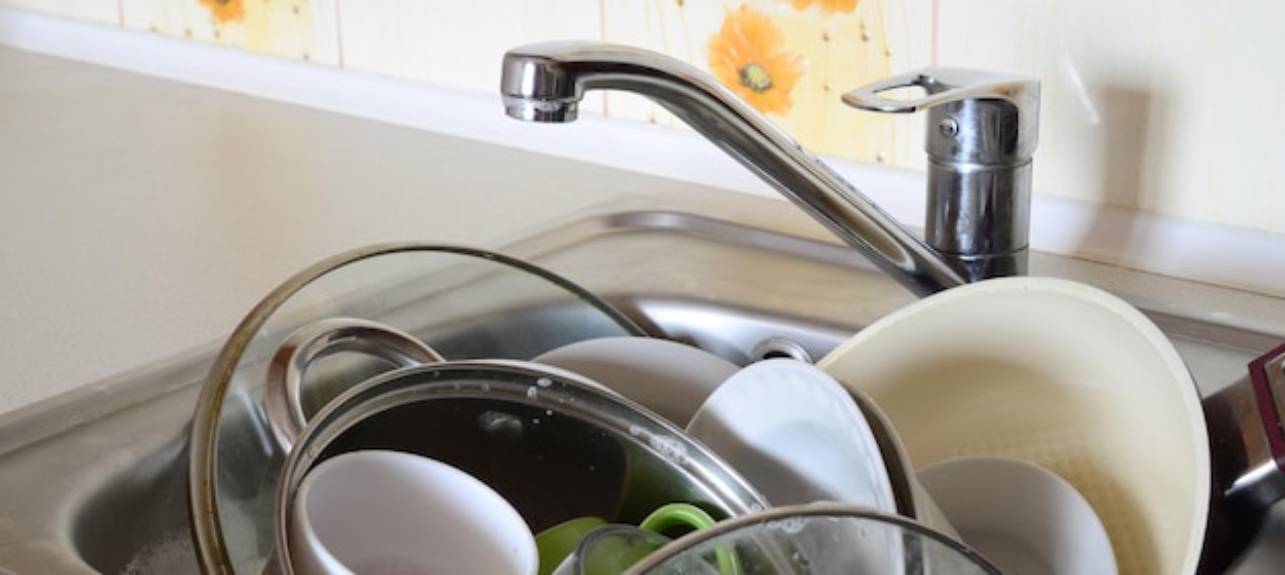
The estimate for the length of the chrome faucet at pixel (785, 157) is 25 centimetres.
From where the picture was taken, the chrome faucet at pixel (785, 157) is about 115 centimetres away.
The white plate at pixel (795, 436) sits 106 centimetres from the camera.
